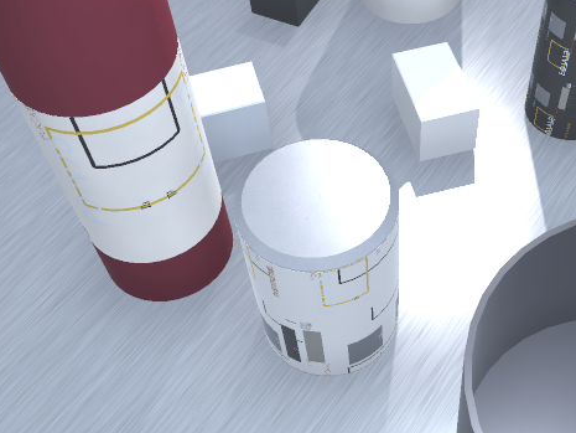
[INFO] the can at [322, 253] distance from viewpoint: 339 millimetres.
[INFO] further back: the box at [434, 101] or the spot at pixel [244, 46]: The spot at pixel [244, 46].
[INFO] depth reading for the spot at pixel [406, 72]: 499 millimetres.
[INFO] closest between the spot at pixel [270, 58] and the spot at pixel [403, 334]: The spot at pixel [403, 334].
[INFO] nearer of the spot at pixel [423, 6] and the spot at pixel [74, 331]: The spot at pixel [74, 331].
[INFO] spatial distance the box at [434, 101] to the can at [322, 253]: 182 millimetres.
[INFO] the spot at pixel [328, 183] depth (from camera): 361 millimetres.
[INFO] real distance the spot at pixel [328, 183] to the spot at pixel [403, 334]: 116 millimetres.
